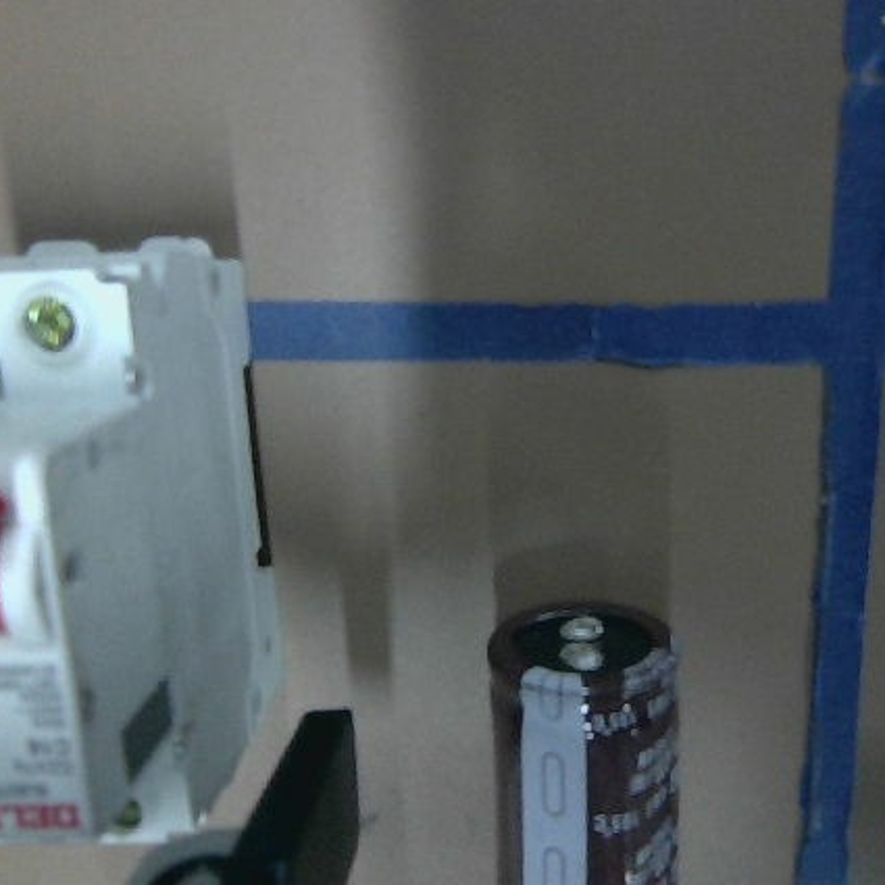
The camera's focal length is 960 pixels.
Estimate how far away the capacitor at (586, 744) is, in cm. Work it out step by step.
Real size ≈ 2.8 cm
Edge pixels: (496, 747), (675, 743)
Size in pixels = √((675 - 496)² + (747 - 743)²) = 179 px
Distance = focal length · real size / size in pixels = 960 · 2.8 / 179 = 15.0 cm
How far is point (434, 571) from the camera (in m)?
0.17
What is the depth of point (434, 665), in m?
0.17
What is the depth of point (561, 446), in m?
0.16
